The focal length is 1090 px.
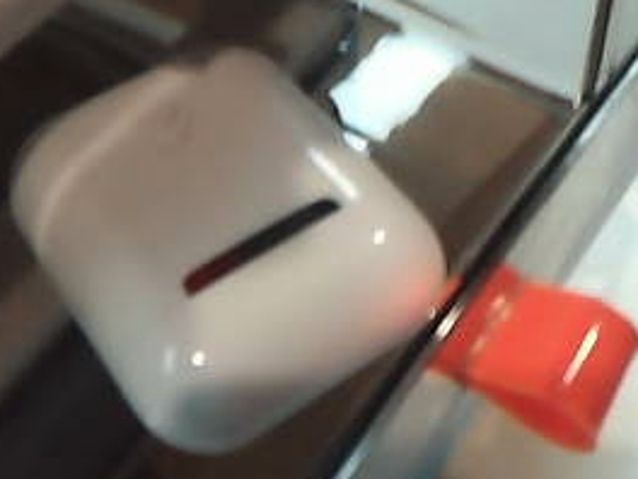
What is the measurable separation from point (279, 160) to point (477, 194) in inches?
3.24

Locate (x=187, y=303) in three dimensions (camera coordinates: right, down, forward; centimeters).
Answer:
(-1.9, 0.9, 16.2)

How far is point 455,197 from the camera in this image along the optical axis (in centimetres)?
24.4

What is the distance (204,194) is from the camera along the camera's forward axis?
171 millimetres

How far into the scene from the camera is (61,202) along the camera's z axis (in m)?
0.170

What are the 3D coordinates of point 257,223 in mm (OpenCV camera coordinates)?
(-9, -2, 168)

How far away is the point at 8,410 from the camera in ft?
0.582

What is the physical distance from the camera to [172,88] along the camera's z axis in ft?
0.589

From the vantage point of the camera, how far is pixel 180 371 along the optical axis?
0.525 ft

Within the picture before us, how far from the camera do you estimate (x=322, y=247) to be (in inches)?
6.53

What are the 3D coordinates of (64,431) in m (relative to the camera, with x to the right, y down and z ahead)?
(-0.042, 0.032, 0.191)

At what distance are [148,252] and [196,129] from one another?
0.022m

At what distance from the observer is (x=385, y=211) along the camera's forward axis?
170 mm

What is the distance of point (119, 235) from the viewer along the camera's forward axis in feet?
0.549
